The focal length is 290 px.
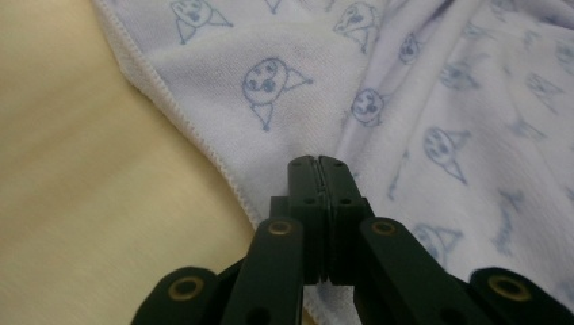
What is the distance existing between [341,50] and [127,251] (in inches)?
5.28

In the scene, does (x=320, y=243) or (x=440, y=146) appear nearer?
(x=320, y=243)

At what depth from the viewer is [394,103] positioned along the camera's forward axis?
0.512ft

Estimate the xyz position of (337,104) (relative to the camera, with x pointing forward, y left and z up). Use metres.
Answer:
(0.135, -0.023, 0.027)

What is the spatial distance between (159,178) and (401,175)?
0.110m

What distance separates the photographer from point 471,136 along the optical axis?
6.54 inches

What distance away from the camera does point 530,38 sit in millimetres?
218

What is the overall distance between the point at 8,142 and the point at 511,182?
0.749ft

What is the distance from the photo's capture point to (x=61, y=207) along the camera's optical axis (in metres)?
0.110

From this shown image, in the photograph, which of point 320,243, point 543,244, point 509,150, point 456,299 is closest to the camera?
point 456,299

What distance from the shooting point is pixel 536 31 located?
227 mm

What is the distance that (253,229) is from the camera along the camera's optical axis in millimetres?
110

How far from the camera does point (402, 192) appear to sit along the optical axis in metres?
0.134

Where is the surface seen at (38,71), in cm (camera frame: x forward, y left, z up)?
(12.7, 10.9, 4.0)

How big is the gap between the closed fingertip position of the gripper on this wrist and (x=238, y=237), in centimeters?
3.4

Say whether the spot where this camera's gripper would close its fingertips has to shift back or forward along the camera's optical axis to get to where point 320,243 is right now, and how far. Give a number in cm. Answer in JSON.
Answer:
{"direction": "back", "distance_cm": 3.3}

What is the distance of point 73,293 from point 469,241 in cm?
15.5

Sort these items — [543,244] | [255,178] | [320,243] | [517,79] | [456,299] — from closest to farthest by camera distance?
[456,299] → [320,243] → [255,178] → [543,244] → [517,79]

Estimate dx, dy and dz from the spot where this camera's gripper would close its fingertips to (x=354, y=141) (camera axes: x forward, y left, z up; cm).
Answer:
(2.0, -2.1, 1.7)

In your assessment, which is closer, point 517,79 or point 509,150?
point 509,150

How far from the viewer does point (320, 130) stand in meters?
0.126

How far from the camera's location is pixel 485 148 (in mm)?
163

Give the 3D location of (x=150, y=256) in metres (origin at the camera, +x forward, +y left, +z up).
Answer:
(0.112, 0.052, -0.036)

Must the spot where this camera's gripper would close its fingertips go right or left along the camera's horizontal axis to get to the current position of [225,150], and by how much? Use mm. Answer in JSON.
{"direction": "left", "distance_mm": 32}

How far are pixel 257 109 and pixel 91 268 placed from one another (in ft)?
0.286

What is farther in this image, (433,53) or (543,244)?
(433,53)

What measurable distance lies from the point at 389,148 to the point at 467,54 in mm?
111
